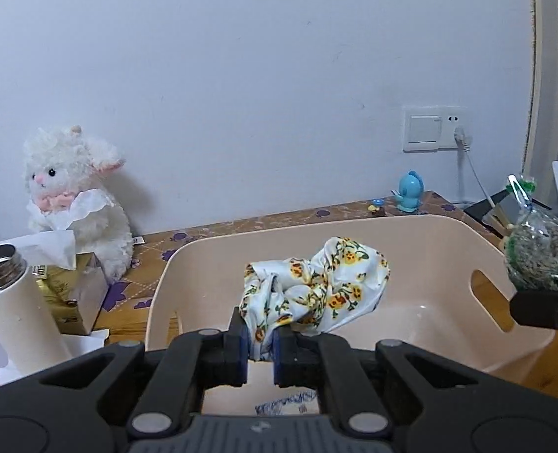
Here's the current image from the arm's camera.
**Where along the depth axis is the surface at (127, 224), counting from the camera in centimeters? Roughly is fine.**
54cm.

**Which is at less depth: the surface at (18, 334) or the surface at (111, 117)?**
The surface at (18, 334).

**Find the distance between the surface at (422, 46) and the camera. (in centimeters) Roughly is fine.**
60cm.

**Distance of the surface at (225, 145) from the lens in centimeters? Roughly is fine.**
59cm.

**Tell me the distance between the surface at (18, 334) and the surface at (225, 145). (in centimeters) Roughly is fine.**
42cm.

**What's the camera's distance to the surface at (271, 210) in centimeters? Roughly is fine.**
66cm.

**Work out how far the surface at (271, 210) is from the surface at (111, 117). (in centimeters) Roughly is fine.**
31cm.

